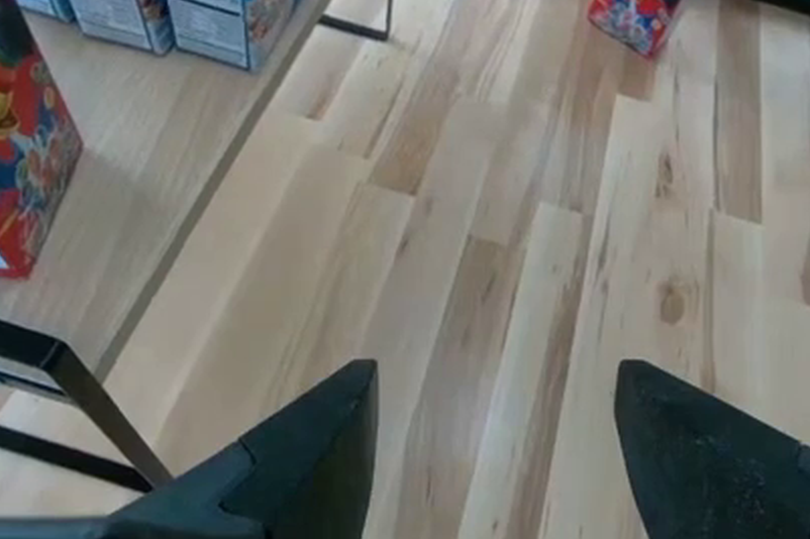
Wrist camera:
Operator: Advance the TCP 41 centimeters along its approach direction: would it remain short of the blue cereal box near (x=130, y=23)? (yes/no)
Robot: no
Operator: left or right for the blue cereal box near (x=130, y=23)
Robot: left
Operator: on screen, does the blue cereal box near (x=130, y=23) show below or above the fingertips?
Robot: above
